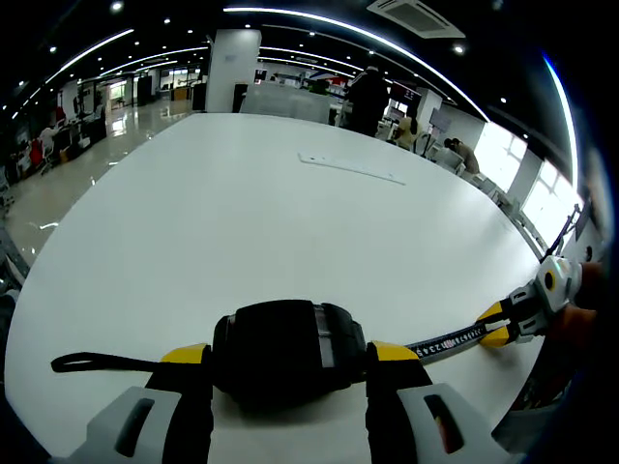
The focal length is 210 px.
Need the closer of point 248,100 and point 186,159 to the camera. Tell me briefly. Point 186,159.
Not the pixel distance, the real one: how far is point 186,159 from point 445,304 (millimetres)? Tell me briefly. Roughly 504 mm in a straight line.
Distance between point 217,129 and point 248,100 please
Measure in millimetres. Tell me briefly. I get 620 mm.
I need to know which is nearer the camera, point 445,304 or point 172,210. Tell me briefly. The nearer one is point 445,304.
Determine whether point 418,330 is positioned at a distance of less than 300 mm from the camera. Yes
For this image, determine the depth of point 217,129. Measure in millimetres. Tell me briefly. Depth: 522 mm.
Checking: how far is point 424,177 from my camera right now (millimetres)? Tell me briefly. I'd estimate 550 mm.
